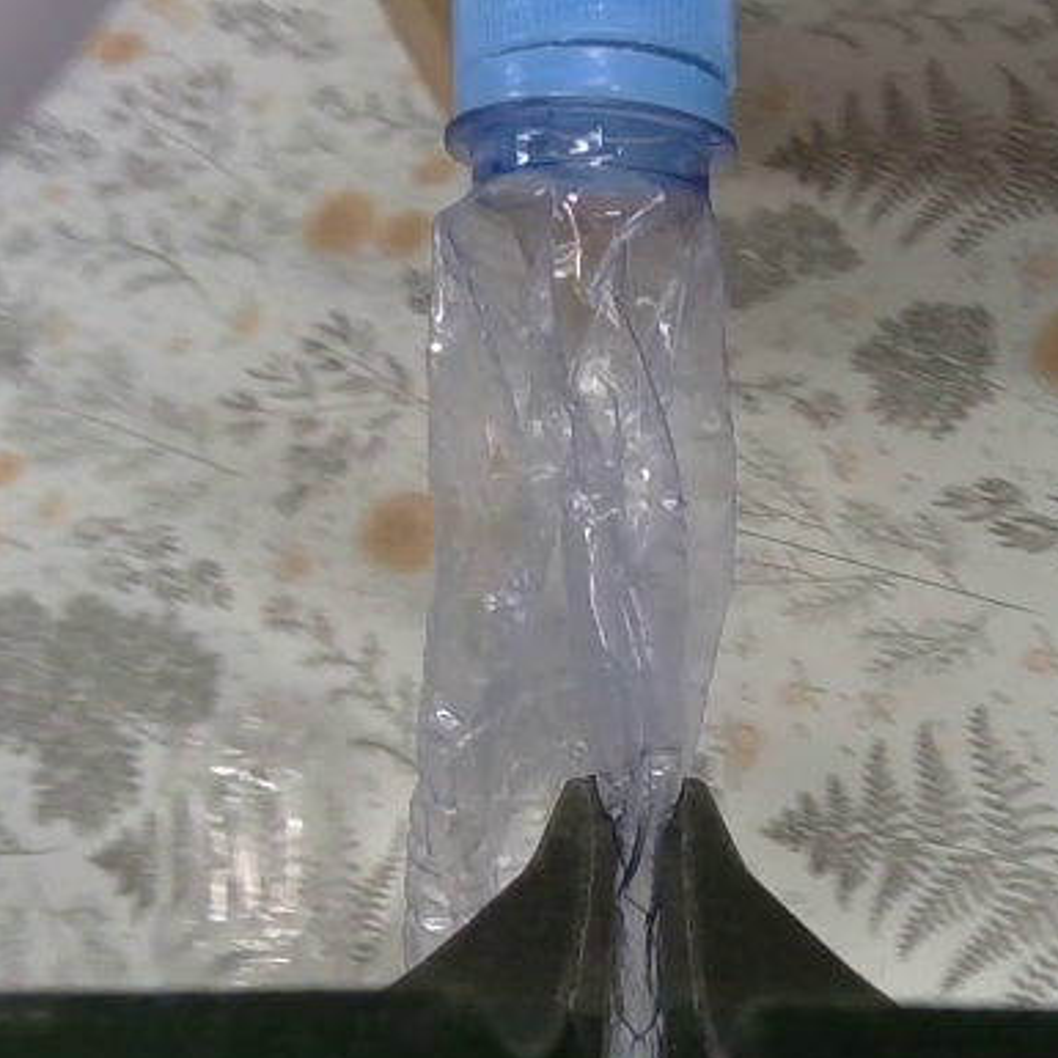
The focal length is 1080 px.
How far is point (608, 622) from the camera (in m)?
0.130
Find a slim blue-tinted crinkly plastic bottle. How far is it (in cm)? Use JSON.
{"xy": [578, 353], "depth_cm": 12.5}
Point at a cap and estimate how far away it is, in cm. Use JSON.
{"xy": [633, 50], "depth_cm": 11.4}
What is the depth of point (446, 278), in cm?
12.7
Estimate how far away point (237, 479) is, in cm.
49.9
